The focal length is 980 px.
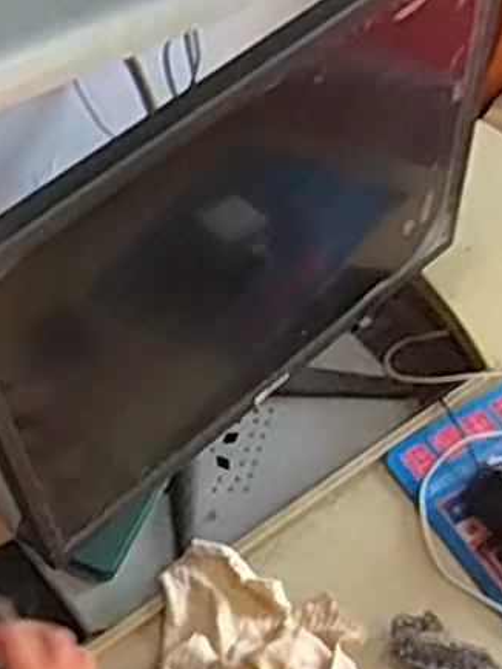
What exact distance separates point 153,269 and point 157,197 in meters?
0.07

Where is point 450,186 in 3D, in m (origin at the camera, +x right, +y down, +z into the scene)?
(0.155, -0.113, 0.807)

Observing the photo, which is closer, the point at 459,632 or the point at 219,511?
the point at 459,632

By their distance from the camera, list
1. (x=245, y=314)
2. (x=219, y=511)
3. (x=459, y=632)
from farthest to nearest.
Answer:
(x=245, y=314) > (x=219, y=511) > (x=459, y=632)

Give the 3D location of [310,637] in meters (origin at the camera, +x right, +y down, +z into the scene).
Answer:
(0.043, 0.215, 0.678)

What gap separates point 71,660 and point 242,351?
419 mm

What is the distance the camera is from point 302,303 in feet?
3.12

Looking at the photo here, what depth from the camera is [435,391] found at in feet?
2.81

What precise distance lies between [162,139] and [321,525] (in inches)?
14.59

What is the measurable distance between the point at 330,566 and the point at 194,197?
39.2cm

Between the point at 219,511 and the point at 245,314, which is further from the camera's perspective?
the point at 245,314

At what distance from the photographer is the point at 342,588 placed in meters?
0.74

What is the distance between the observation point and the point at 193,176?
96.1cm

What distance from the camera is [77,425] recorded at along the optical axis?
864mm

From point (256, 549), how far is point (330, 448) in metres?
0.14

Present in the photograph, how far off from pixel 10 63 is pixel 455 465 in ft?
1.72

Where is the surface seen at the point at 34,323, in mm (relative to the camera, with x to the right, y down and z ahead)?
(-199, -9, 901)

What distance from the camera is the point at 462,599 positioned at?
744 millimetres

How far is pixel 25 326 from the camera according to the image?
89.4cm

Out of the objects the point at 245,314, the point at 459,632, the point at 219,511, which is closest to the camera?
the point at 459,632

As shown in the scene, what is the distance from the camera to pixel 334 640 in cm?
69.1

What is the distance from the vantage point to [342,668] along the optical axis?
0.66 m
